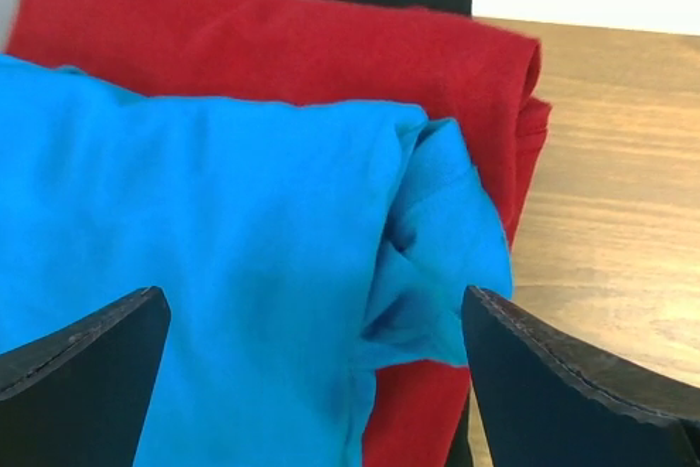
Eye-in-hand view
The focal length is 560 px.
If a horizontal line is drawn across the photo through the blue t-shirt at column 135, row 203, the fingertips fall below it.
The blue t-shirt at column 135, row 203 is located 9.7 cm from the end effector's fingertips.
